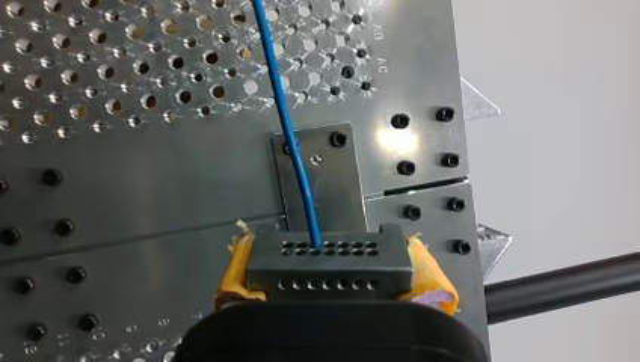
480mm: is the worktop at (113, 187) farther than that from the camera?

no

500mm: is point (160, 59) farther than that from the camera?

no

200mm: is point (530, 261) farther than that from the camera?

yes

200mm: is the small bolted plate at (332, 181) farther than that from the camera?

yes

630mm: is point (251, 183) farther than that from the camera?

no

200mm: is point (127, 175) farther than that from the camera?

yes

